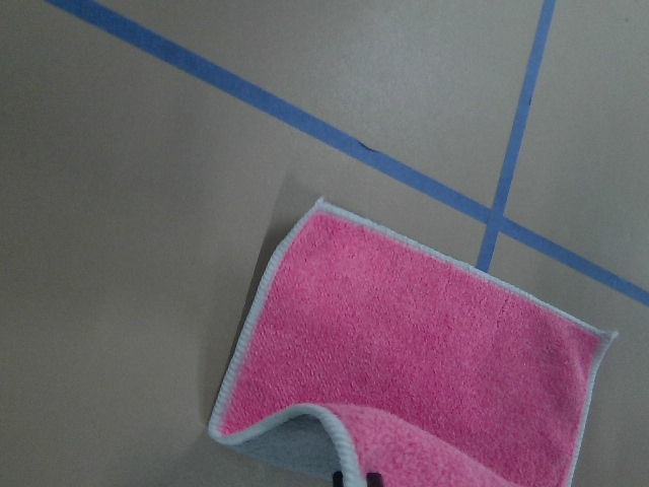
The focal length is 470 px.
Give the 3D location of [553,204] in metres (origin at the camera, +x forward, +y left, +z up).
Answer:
(0.313, -0.152, 0.027)

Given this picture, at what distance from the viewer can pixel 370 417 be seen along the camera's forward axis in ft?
0.646

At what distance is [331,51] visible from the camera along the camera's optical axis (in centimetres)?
25.1

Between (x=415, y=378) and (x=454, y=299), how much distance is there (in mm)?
51

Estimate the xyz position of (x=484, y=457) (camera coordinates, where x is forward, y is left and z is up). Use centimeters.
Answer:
(28.0, -9.5, -12.6)

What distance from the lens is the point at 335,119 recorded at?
0.824ft

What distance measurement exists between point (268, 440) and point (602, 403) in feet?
0.819

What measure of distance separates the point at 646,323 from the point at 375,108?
266mm

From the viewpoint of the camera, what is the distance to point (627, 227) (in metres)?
0.342

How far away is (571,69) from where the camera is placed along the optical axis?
323mm

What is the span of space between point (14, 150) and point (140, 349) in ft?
0.324

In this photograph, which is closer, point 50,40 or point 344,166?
point 50,40

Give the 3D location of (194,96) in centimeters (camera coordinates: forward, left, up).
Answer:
(22.2, 6.2, 7.0)

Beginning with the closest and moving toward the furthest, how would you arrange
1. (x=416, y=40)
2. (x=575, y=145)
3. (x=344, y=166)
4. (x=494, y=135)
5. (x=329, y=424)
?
(x=329, y=424)
(x=344, y=166)
(x=416, y=40)
(x=494, y=135)
(x=575, y=145)

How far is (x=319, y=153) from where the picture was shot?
0.810 feet

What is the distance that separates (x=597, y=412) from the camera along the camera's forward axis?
1.073 feet

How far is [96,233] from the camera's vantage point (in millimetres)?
205

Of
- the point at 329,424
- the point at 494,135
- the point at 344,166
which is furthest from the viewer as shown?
the point at 494,135

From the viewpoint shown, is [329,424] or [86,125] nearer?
[329,424]

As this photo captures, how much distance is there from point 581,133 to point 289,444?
0.917 ft

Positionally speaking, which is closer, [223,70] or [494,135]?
[223,70]

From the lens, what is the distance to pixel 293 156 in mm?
241

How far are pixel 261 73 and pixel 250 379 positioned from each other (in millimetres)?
151
